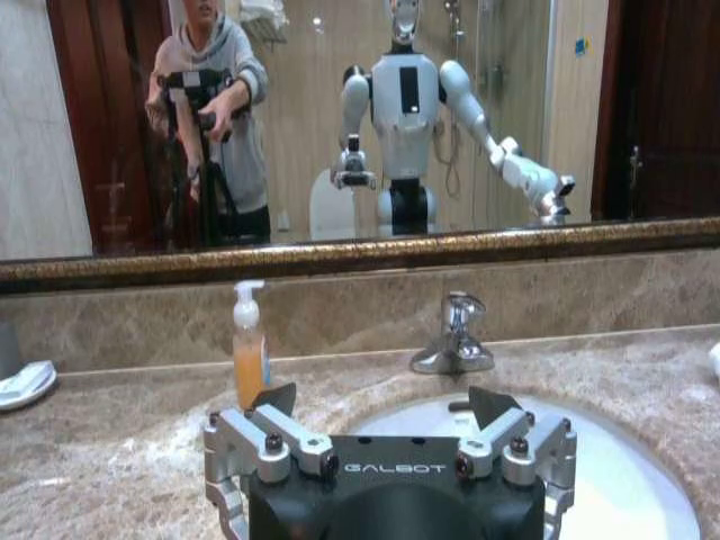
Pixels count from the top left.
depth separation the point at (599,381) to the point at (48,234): 565 mm
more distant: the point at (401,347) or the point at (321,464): the point at (401,347)
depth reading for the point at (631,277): 734 mm
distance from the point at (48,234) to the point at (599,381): 1557 mm
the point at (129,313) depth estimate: 648 mm
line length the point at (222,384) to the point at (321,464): 555 mm
